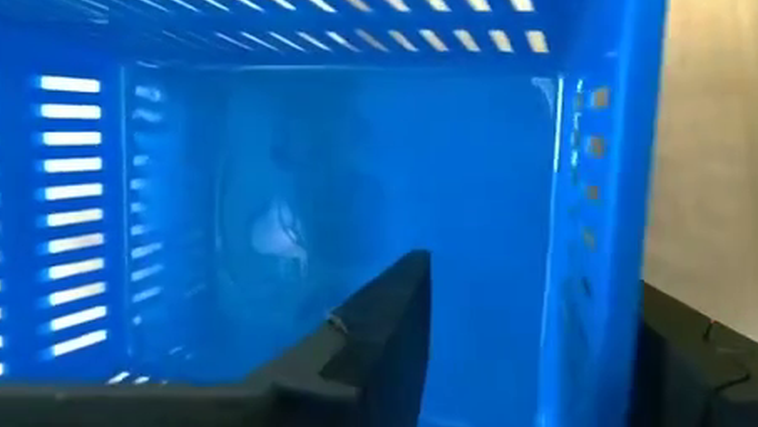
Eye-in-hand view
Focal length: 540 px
Operator: Work out how far the gripper fingertips are from the blue basket at [256, 180].
a. 0.08 metres
b. 0.16 metres
Robot: a
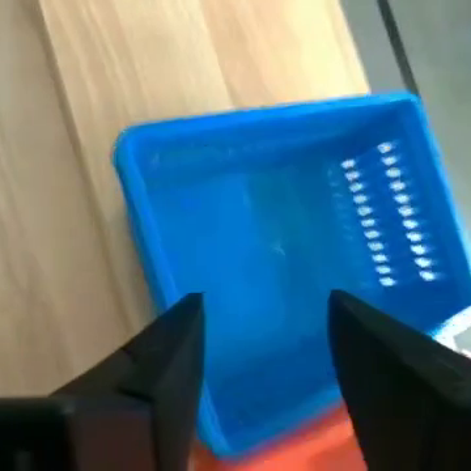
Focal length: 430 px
Operator: Work out how far the gripper fingertips are from the blue basket at [288, 249].
a. 0.16 metres
b. 0.09 metres
Robot: a
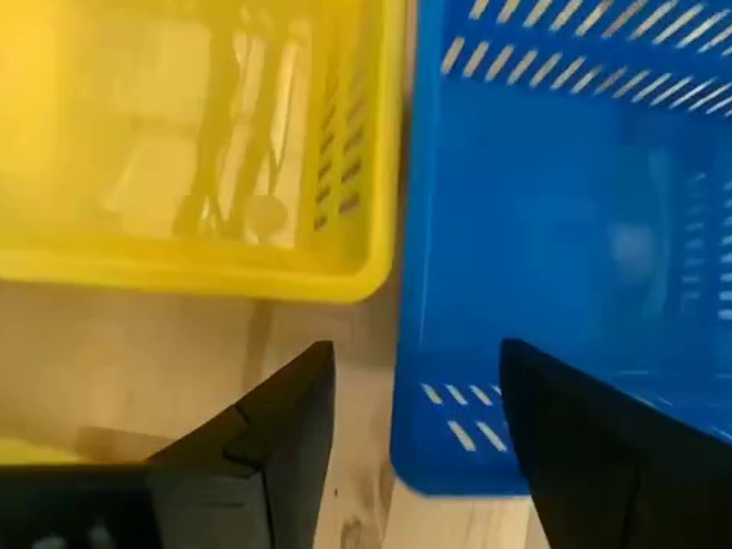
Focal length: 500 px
Operator: Work out how far the gripper fingertips are from the yellow basket at [141, 138].
a. 0.09 metres
b. 0.19 metres
c. 0.05 metres
Robot: a
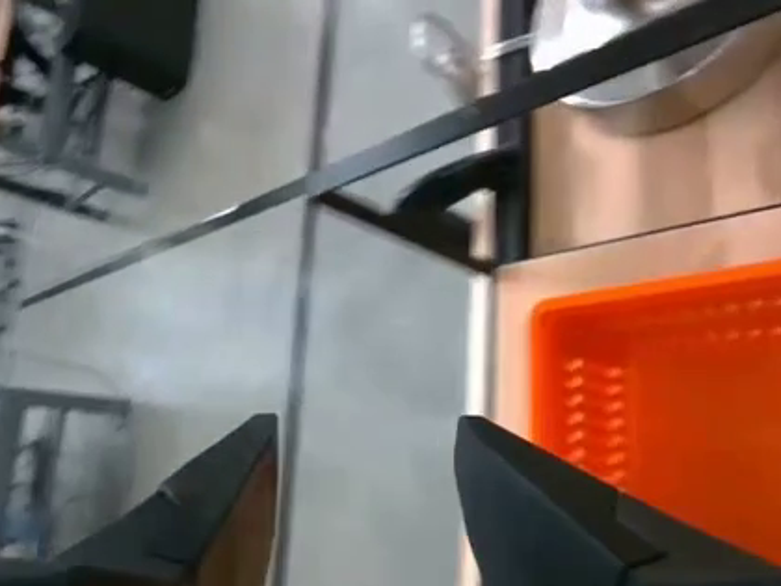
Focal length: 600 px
Operator: Work out how far the gripper fingertips are from the red basket at [731, 410].
a. 0.10 metres
b. 0.19 metres
c. 0.06 metres
Robot: b
